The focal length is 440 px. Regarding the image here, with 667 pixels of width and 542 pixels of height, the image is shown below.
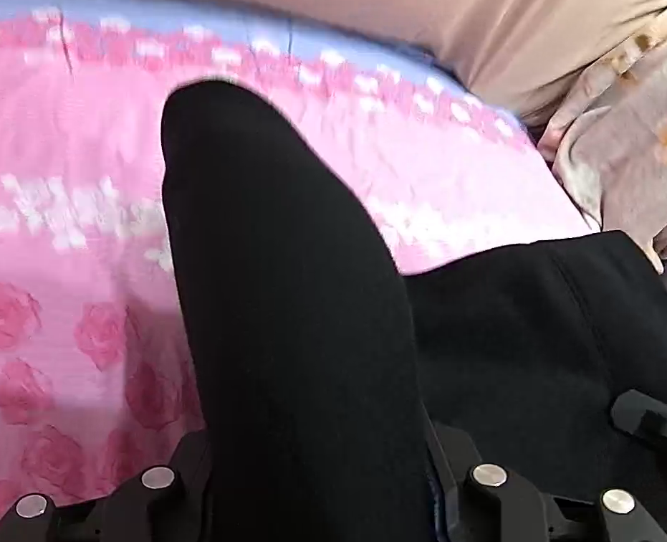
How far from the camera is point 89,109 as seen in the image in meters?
0.297

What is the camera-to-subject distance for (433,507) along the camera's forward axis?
0.079m

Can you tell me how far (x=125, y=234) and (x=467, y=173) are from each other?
1.331 ft

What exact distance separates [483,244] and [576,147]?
0.430 metres

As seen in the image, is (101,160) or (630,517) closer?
(630,517)

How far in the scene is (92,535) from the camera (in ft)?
0.204

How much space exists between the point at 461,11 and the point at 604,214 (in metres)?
0.424

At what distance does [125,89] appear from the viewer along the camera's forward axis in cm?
33.2

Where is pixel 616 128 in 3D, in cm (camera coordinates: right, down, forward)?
(49.1, -24.7, 62.1)

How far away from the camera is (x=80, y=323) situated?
0.195m

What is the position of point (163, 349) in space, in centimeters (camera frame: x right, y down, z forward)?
(-8.6, 3.9, 20.8)

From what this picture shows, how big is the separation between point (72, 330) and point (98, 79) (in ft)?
0.834

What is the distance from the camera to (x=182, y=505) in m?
0.074

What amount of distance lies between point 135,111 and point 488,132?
0.537 meters

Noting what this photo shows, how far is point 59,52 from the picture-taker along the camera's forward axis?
0.327 meters

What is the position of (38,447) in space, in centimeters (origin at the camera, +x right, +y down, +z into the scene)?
(-12.7, 7.6, 14.8)

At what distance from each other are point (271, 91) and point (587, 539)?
456 millimetres

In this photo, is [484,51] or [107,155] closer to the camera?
[107,155]

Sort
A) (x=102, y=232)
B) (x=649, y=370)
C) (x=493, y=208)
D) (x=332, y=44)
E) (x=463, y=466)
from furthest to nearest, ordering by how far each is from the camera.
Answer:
(x=332, y=44) → (x=493, y=208) → (x=102, y=232) → (x=649, y=370) → (x=463, y=466)

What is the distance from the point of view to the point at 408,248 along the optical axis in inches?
13.95

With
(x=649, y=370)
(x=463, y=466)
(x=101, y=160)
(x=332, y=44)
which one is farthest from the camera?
(x=332, y=44)

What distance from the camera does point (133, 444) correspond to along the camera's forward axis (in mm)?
172

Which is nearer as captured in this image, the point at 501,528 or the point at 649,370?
the point at 501,528
